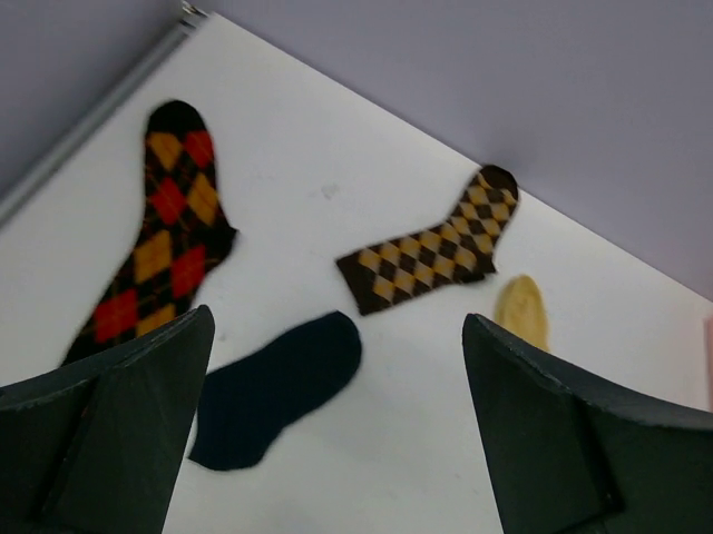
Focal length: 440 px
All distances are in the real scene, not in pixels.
**Question:** distance point (693, 158) and point (289, 254)
**Answer:** 49.5 cm.

**Question:** Tell me how far into the scene point (379, 269) sits, measured from the camera.
**Answer:** 50.3 cm.

**Question:** What's the distance from my viewpoint to point (235, 170)?
**Answer:** 49.9 cm.

**Question:** Measure point (71, 185) to point (72, 81), straight line.
**Answer:** 12.2 cm.

**Question:** What's the camera's distance to point (71, 185)?
**Answer:** 43.1 cm.

